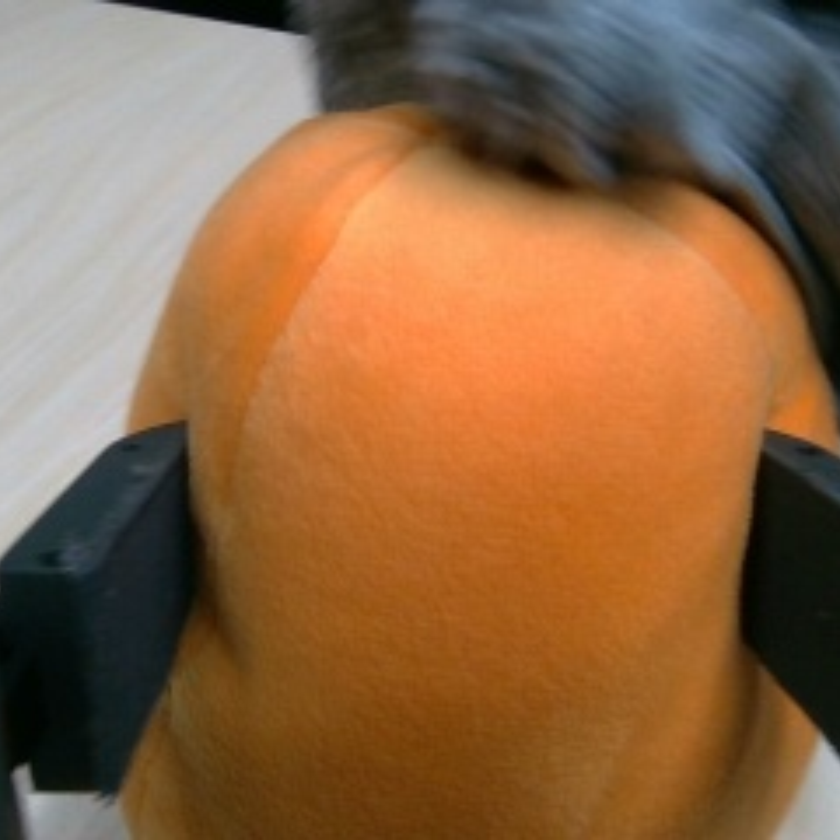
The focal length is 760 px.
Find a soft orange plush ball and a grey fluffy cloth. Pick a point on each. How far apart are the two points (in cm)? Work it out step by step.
Soft orange plush ball: at (477, 365), depth ≈ 7.4 cm
Grey fluffy cloth: at (715, 78), depth ≈ 8.5 cm
Gap in the image plane ≈ 4.4 cm
Depth gap = 8.5 - 7.4 = 1.1 cm
Straight-line distance = sqrt(gap in the image plane^2 + depth gap^2) = sqrt(4.4^2 + 1.1^2) = 4.5 cm
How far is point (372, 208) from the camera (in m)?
0.081
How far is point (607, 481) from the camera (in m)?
0.074
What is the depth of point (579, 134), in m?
0.080
